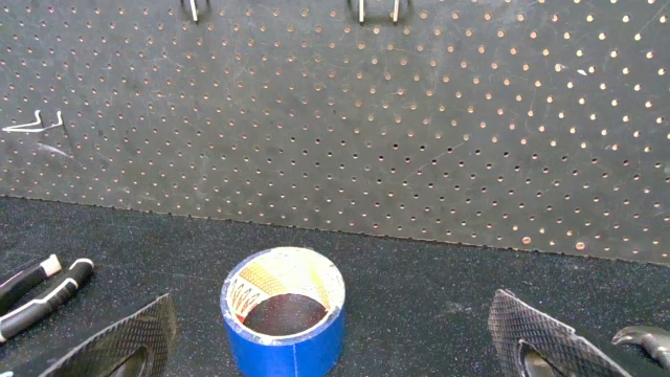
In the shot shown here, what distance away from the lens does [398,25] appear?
0.288 meters

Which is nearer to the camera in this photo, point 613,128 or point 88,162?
point 613,128

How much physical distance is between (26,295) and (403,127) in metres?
0.367

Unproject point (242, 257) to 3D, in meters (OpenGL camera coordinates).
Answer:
(-0.092, -0.066, -0.346)

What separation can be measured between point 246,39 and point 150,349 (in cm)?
29.5

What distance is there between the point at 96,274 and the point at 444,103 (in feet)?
1.185

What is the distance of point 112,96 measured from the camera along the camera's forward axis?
14.33 inches

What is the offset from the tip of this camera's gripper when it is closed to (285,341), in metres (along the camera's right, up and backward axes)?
(-0.029, -0.059, -0.105)

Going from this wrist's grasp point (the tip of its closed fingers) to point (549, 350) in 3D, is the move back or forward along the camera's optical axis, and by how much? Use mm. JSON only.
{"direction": "back", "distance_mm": 27}

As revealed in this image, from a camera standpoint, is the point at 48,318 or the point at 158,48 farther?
the point at 158,48

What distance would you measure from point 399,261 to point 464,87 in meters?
0.172

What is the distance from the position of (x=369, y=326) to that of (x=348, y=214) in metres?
0.129

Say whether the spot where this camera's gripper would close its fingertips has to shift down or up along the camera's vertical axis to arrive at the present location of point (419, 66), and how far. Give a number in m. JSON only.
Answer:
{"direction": "up", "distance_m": 0.140}

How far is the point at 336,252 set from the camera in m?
0.350

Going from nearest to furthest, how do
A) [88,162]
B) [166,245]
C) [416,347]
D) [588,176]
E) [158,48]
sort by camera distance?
[416,347], [588,176], [158,48], [166,245], [88,162]

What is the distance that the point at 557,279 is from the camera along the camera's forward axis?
12.41 inches

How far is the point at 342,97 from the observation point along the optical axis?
32.1cm

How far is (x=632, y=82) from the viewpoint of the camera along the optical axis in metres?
0.276

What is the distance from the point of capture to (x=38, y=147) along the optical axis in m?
0.411

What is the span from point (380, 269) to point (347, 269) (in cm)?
3.2

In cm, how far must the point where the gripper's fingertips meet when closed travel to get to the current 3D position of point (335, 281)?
15.6

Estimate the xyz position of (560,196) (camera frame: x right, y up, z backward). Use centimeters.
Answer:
(21.4, -0.4, -32.0)

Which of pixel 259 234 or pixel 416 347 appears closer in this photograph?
pixel 416 347

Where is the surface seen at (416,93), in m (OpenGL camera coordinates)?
(0.074, 0.088, -0.307)

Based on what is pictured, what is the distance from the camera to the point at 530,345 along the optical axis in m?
0.078

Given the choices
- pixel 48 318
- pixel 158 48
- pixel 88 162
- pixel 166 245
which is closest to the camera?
pixel 48 318

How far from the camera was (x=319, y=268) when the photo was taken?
0.887 feet
